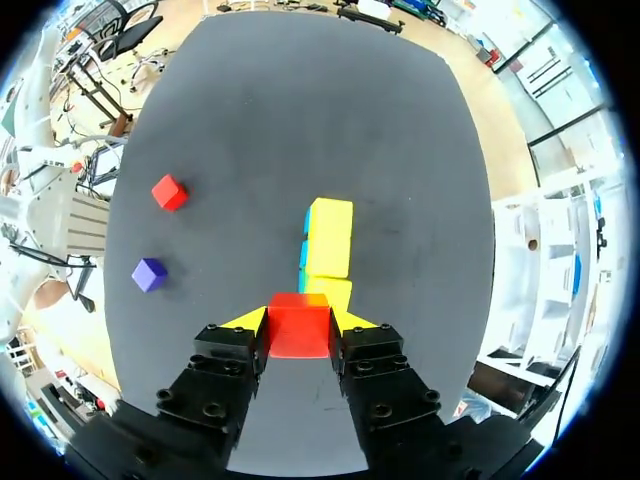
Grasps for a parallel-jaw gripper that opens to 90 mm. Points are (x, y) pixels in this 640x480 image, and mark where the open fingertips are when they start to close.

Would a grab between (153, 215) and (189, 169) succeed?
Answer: Yes

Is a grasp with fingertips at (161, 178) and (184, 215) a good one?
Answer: Yes

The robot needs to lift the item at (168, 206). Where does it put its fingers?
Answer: [[159, 209], [187, 180]]

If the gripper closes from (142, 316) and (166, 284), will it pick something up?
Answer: No

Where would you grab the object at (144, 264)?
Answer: [[144, 295], [170, 260]]

